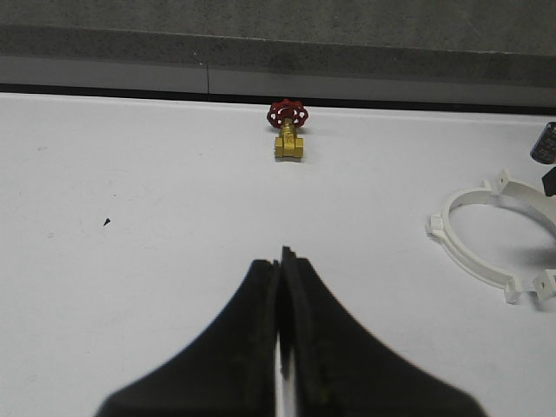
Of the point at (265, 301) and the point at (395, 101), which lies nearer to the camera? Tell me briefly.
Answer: It's the point at (265, 301).
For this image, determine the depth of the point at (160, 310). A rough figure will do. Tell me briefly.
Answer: Depth: 36 centimeters.
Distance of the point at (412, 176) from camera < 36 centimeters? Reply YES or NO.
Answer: NO
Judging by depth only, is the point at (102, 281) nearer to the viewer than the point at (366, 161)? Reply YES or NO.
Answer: YES
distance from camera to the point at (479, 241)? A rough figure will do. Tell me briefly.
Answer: Approximately 44 centimeters.
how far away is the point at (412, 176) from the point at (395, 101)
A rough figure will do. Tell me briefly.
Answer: They're about 15 centimeters apart.
